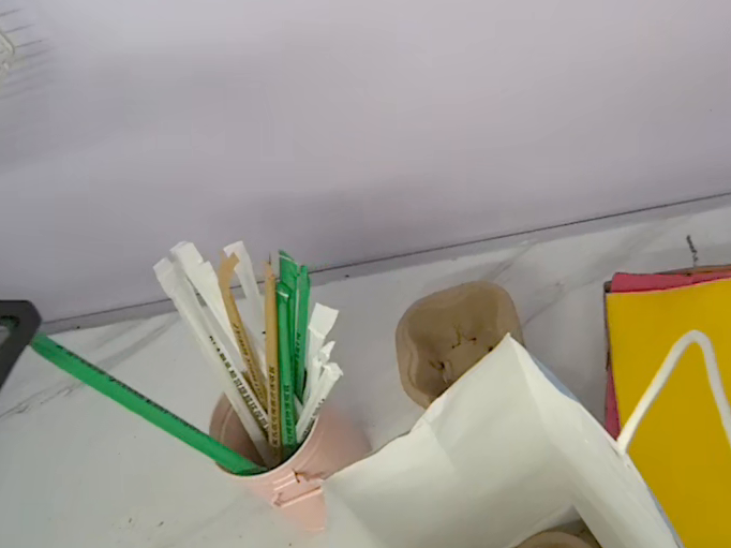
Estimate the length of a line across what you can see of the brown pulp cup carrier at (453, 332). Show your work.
True span ≈ 11.0 cm
Edges: (398, 370), (509, 295)
Apparent span = √((509 − 398)² + (370 − 295)²) = 134 px
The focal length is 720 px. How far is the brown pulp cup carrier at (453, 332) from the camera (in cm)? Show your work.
Distance from the camera = focal length × true span ÷ apparent span = 720 × 11.0 ÷ 134 = 59.1 cm
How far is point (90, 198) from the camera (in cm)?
70.9
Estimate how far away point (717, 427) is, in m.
0.50
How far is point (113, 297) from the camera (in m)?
0.84
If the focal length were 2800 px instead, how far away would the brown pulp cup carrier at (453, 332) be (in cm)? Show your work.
Distance from the camera = focal length × true span ÷ apparent span = 2800 × 11.0 ÷ 134 = 229.9 cm
